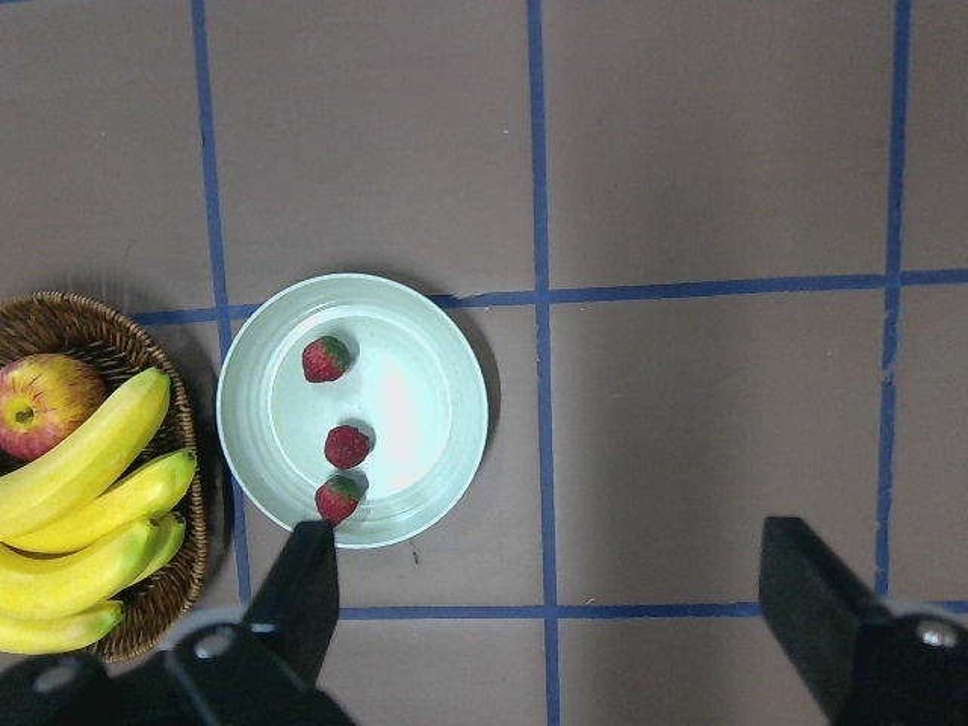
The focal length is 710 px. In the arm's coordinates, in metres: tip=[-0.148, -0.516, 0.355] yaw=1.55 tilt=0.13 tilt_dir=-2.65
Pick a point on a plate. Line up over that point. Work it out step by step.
Plate: at (412, 386)
Going straight down, the gripper lands at: (554, 367)
Error right in the picture ≈ -0.103 m
Error up in the picture ≈ -0.012 m
Picture right, in the arm's axes = (cos(yaw), sin(yaw)) = (cos(1.55), sin(1.55)) = (0.021, 1.000)
Picture up, in the arm's axes = (-sin(yaw), cos(yaw)) = (-1.000, 0.021)
Move = error right × picture right + error up × picture up = -0.103 × (0.021, 1.000) + (-0.012) × (-1.000, 0.021) = (0.010, -0.103) m
New position = tip + move = (-0.148, -0.516) + (0.010, -0.103) = (-0.138, -0.619) m
Distance to move = √(0.010² + (-0.103)²) = 0.103 m
Lined up to begin with (within 0.02 m)? 0.103 ≥ 0.02, so no
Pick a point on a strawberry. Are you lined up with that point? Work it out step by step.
Strawberry: at (324, 356)
Going straight down, the gripper lands at: (554, 367)
Error right in the picture ≈ -0.157 m
Error up in the picture ≈ 0.013 m
Picture right, in the arm's axes = (cos(yaw), sin(yaw)) = (cos(1.55), sin(1.55)) = (0.021, 1.000)
Picture up, in the arm's axes = (-sin(yaw), cos(yaw)) = (-1.000, 0.021)
Move = error right × picture right + error up × picture up = -0.157 × (0.021, 1.000) + 0.013 × (-1.000, 0.021) = (-0.016, -0.157) m
New position = tip + move = (-0.148, -0.516) + (-0.016, -0.157) = (-0.164, -0.673) m
Distance to move = √((-0.016)² + (-0.157)²) = 0.158 m
Lined up (within 0.02 m)? 0.158 ≥ 0.02, so no
